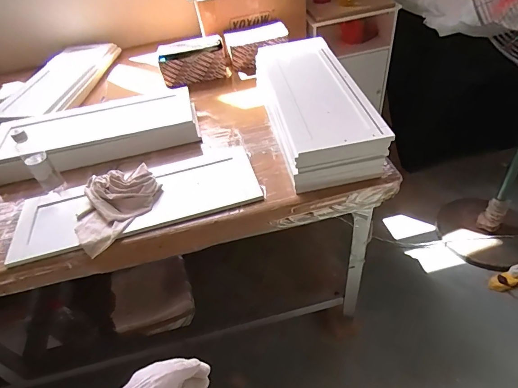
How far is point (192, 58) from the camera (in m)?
1.233
